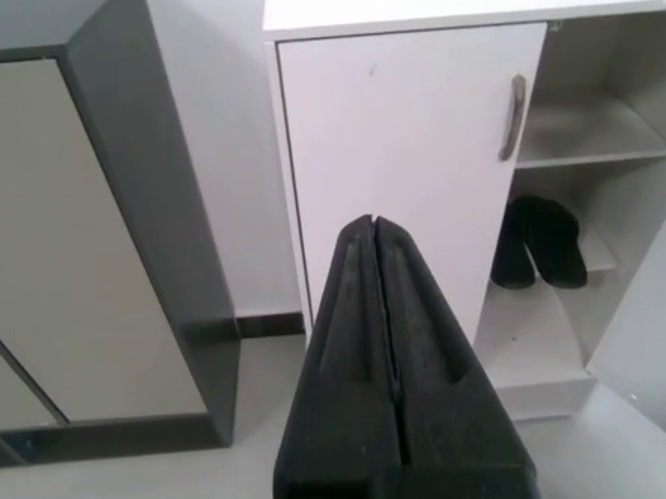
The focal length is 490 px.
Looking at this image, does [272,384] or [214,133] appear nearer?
[214,133]

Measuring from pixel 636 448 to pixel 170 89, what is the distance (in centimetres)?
100.6

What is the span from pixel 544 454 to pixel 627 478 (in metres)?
0.14

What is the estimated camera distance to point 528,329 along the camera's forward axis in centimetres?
92.4

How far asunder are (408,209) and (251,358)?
639 mm

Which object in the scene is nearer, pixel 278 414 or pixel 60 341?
pixel 60 341

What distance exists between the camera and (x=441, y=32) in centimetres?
43.2

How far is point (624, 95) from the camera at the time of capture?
715 millimetres

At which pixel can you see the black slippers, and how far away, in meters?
[546, 244], 0.775 meters

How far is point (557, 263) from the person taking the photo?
29.55 inches

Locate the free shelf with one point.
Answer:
(597, 128)

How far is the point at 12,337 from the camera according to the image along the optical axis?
664mm

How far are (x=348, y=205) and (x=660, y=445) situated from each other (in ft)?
2.60

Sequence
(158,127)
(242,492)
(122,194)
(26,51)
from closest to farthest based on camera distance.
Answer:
(26,51), (122,194), (158,127), (242,492)

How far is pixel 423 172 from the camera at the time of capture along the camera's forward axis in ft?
1.75

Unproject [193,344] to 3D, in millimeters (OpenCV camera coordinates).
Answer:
(-208, 141, 731)

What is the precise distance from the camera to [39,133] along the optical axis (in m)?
0.46

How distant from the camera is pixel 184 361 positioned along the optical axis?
0.72 metres

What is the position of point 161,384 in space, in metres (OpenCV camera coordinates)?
(-0.266, 0.208, 0.762)
